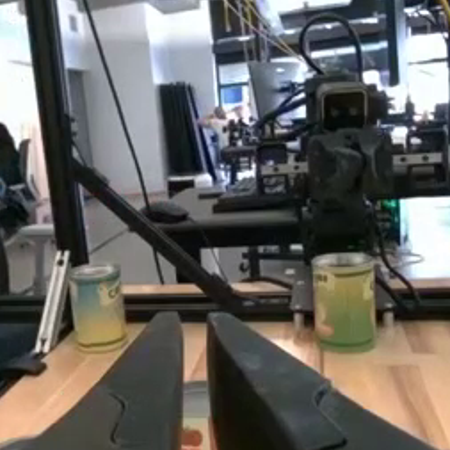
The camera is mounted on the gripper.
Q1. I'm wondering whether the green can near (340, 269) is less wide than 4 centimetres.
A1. No

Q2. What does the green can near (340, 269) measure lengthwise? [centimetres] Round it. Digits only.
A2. 11

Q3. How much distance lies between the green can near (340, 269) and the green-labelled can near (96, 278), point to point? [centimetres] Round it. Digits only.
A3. 28

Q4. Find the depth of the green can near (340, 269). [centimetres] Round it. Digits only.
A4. 62

